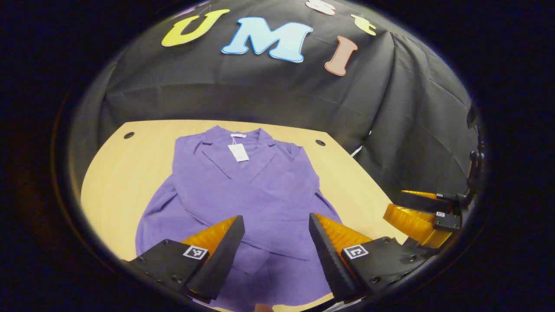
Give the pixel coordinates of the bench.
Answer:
(117,173)

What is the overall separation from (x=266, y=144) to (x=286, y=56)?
501 mm

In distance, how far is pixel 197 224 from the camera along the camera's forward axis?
21.0 centimetres

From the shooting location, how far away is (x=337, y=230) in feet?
0.314

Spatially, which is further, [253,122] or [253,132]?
[253,122]

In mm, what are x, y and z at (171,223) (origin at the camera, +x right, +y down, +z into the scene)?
(-214, 148, 187)

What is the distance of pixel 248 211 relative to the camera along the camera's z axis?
0.257m

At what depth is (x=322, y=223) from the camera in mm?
113

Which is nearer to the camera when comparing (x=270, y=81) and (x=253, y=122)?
(x=270, y=81)

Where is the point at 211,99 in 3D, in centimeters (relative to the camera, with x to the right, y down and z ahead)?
(-31.8, -32.8, 56.4)

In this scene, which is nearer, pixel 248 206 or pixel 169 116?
pixel 248 206

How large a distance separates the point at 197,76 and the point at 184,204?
624 millimetres

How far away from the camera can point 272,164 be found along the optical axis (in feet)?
1.448

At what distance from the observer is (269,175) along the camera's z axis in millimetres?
394

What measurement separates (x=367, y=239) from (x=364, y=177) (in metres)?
0.570

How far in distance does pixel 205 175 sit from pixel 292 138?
0.441 meters

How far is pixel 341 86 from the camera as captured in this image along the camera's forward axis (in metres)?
0.652

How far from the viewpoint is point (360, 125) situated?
30.77 inches
